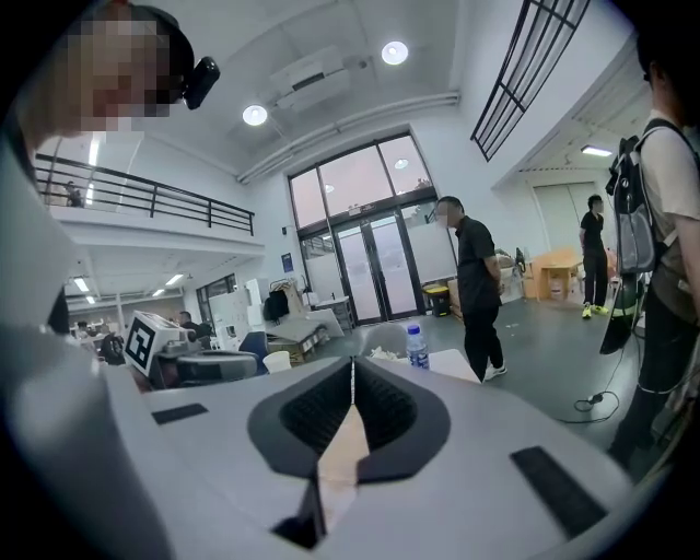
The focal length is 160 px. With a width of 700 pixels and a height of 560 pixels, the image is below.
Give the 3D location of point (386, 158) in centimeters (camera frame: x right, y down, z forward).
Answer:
(88.4, -296.3, 365.2)

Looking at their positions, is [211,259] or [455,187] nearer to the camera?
[455,187]

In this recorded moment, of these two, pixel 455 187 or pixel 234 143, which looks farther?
pixel 234 143

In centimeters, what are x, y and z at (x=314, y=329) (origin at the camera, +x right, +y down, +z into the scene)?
(-68.5, 101.7, 289.1)

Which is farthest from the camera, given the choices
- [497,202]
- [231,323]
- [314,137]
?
[231,323]

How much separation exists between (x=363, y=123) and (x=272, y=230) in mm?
3642

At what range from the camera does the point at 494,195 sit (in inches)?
105.46

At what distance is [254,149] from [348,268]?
15.779 ft

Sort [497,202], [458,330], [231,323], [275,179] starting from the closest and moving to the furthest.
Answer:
[458,330]
[497,202]
[275,179]
[231,323]

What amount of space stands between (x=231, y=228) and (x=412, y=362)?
4681 mm

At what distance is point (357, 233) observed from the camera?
3.855m

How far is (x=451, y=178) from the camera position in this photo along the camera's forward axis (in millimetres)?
2954

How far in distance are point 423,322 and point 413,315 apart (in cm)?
45.4

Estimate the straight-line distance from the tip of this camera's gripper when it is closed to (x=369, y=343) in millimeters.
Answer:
1089

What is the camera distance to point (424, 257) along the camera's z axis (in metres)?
3.504

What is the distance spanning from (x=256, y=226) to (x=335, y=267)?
2649 mm

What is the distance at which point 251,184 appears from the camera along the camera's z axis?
4.337 metres

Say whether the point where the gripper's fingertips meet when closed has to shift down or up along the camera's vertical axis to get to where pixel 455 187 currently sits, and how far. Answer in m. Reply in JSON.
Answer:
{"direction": "up", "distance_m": 1.902}

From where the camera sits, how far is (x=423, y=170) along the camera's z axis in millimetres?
3411

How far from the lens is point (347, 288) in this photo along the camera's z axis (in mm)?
3941

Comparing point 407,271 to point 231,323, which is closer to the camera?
point 407,271

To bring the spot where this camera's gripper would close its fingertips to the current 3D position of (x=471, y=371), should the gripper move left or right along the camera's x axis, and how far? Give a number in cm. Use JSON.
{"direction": "right", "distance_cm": 43.8}

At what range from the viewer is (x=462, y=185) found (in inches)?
113.92

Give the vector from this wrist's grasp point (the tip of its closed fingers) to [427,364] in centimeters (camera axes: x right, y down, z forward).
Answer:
(26.4, 25.7, 38.9)

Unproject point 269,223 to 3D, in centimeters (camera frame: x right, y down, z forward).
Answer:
(-226.4, -139.4, 416.4)

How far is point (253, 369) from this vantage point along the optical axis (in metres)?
0.180

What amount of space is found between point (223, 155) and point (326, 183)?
310.7cm
